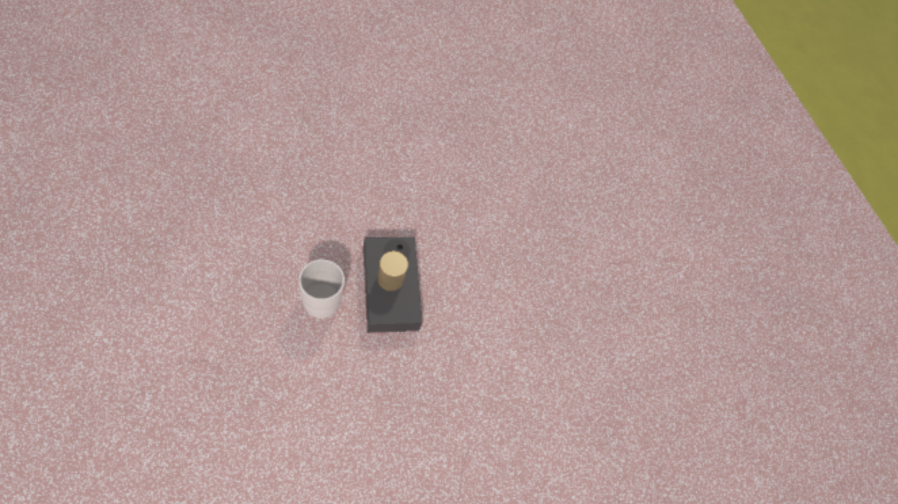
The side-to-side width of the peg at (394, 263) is 2 cm.
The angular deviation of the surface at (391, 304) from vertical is 90°.
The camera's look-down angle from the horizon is 61°.
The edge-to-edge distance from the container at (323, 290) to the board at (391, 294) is 2 cm.
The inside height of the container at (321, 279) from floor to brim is 3 cm.
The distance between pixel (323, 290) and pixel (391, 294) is 5 cm.
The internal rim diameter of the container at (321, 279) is 3 cm.
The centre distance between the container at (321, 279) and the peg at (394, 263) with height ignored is 5 cm.
